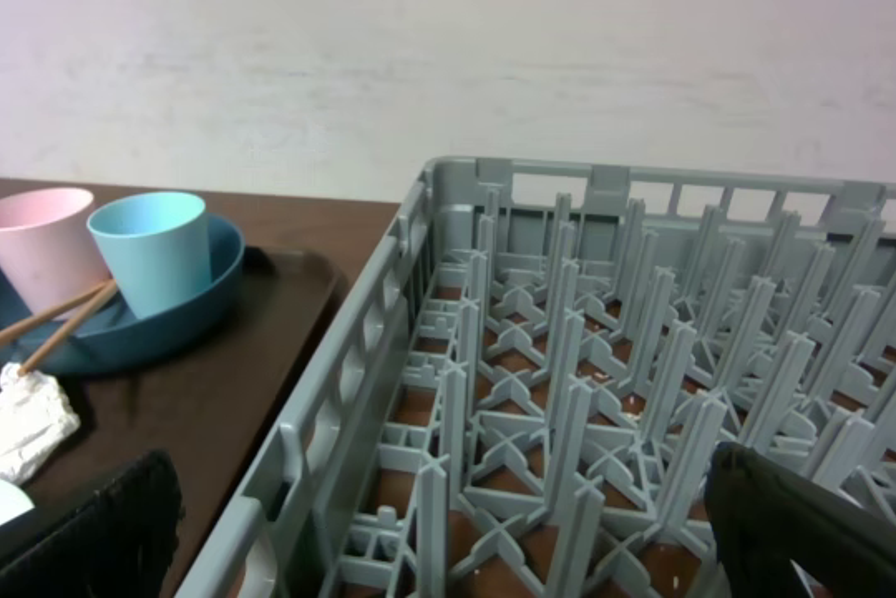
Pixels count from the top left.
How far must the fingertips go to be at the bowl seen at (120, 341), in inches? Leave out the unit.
12.2
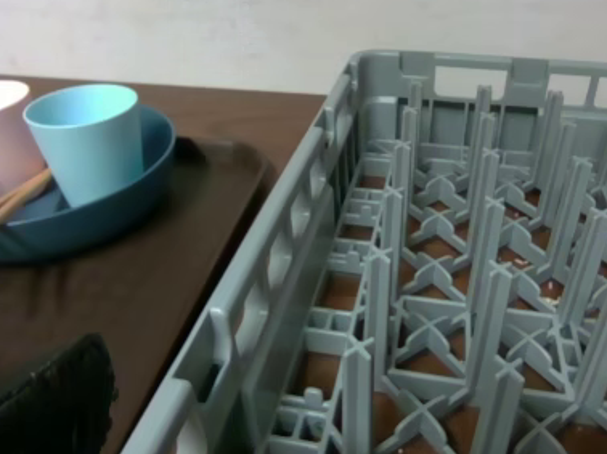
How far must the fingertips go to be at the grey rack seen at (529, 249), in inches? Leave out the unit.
11.6
